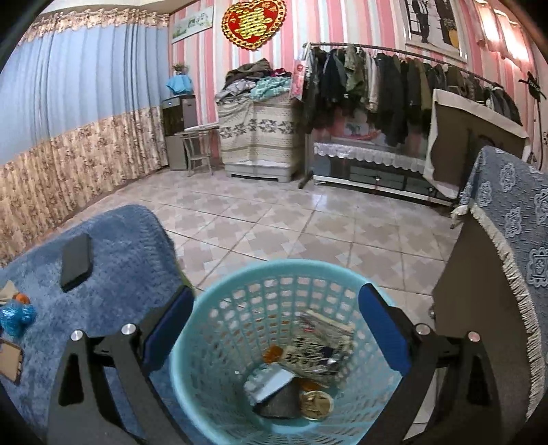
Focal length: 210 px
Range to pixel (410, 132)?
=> 161 centimetres
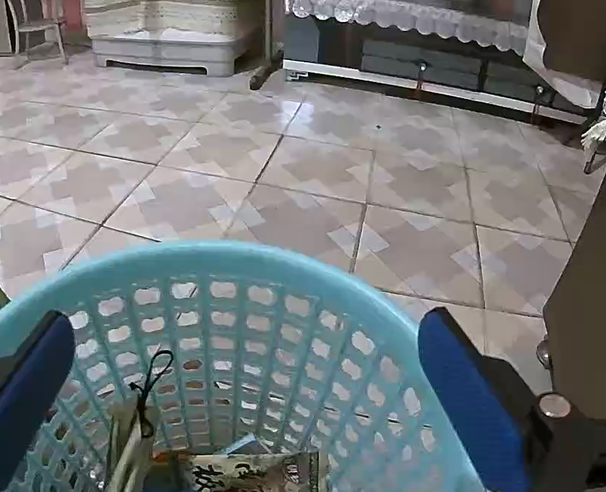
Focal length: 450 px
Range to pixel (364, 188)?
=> 126 centimetres
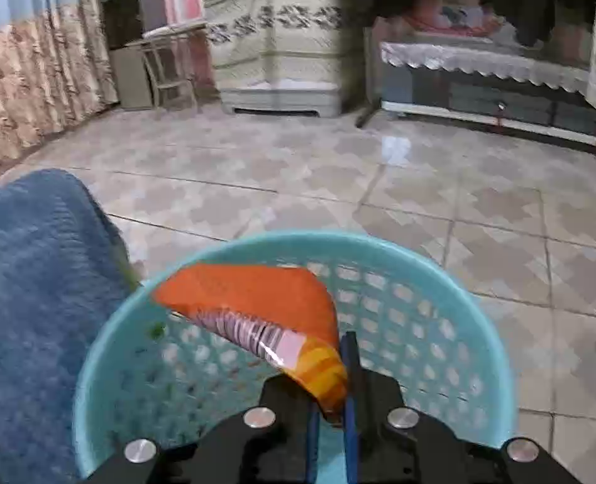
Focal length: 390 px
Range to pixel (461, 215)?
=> 116 centimetres
